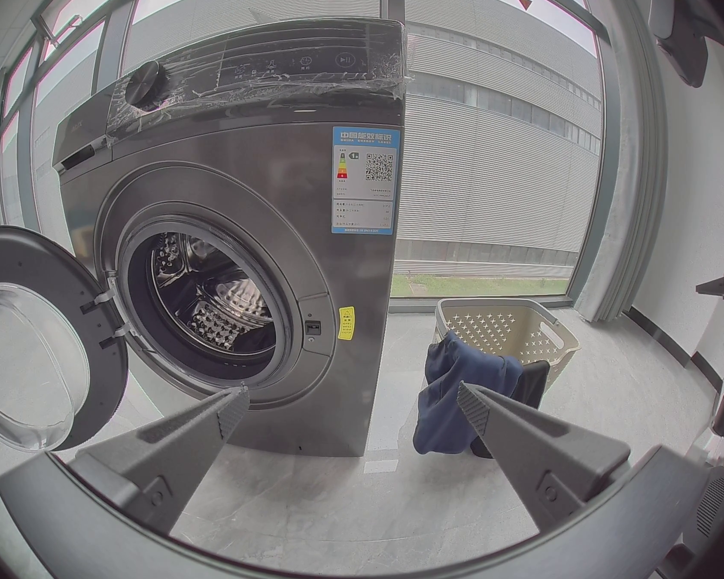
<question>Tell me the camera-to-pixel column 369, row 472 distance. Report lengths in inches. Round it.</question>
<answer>19 in</answer>
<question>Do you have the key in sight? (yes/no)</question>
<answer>no</answer>
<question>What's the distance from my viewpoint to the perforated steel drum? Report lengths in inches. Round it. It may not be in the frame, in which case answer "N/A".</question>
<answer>23 in</answer>
